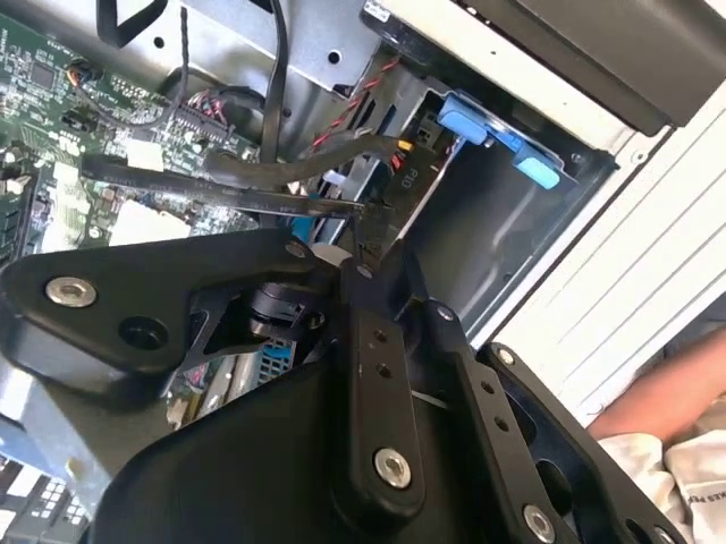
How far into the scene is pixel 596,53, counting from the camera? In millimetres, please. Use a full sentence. The camera is separated from pixel 596,53 by 127 millimeters.
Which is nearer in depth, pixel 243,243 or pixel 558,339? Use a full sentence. Between pixel 243,243 and pixel 558,339, the one closer to the camera is pixel 243,243.
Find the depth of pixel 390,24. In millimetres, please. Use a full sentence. Pixel 390,24 lies at roughly 145 millimeters from the camera.
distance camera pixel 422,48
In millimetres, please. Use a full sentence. Looking through the camera, pixel 422,48 is about 146 millimeters away.
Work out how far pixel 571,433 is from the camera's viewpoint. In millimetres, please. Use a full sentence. Pixel 571,433 appears at a camera distance of 95 millimeters.
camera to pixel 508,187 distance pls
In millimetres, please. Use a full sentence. Pixel 508,187 appears at a camera distance of 213 millimeters.
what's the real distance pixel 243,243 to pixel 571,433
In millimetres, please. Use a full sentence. From pixel 243,243 to pixel 571,433 it is 84 millimeters.
